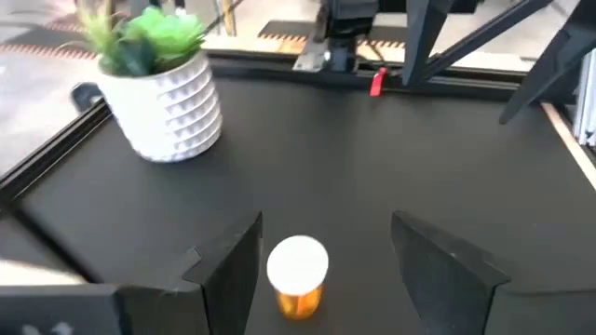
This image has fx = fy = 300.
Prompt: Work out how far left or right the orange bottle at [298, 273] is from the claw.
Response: left by 1.2cm

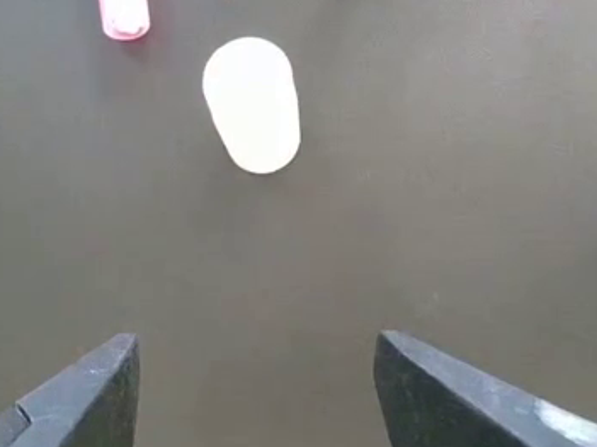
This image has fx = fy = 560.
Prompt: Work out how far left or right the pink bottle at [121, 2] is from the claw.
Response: left by 5.7cm

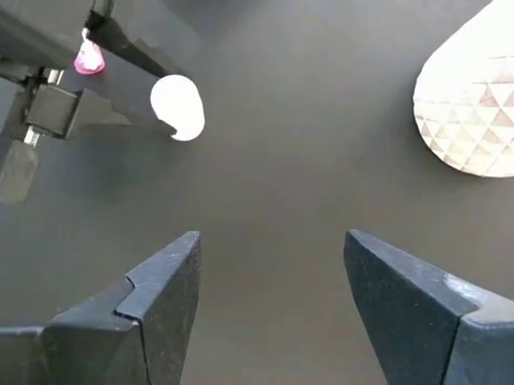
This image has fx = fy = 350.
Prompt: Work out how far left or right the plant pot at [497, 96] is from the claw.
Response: right by 14.5cm

